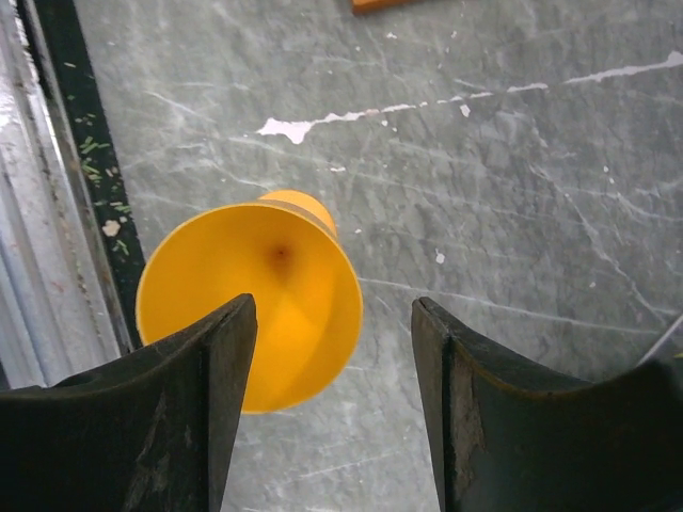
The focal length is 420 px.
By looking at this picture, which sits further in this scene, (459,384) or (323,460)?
(323,460)

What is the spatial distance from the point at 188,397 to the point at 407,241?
0.841ft

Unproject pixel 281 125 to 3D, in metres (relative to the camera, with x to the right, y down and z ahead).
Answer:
(-0.049, -0.091, 0.299)

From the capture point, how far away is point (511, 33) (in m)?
0.296

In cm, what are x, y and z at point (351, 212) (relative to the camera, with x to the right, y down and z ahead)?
(0.2, -3.0, 31.6)

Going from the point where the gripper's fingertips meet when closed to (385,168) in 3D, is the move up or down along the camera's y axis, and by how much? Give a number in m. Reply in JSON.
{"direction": "up", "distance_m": 0.080}

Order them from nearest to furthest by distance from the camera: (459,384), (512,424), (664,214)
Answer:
(512,424) < (459,384) < (664,214)

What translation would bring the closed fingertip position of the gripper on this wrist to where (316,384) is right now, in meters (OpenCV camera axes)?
(-0.010, 0.036, 0.018)

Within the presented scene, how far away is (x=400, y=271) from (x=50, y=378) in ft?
0.944

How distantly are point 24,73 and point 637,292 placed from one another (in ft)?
1.602

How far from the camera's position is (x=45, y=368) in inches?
12.76

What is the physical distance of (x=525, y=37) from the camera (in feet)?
0.974

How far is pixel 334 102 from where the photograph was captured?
0.978 feet

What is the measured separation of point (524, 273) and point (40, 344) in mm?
383

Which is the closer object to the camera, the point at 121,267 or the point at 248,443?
the point at 121,267

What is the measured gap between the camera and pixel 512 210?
0.323 meters

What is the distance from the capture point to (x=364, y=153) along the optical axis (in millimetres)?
307

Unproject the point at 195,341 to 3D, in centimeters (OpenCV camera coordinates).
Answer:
(-3.5, 2.0, 9.6)

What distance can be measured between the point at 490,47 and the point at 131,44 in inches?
9.80

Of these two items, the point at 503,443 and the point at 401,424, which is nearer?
the point at 503,443

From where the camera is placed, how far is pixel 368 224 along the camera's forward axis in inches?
12.54

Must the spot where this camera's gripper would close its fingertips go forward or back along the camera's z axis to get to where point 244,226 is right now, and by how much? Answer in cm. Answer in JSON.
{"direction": "forward", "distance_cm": 3.5}

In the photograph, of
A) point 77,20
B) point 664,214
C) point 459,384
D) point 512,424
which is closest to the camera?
point 512,424

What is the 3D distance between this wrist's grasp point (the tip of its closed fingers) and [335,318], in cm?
4.2

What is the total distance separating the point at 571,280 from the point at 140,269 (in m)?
0.343

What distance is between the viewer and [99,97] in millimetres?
297

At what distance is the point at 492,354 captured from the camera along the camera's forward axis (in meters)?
0.091
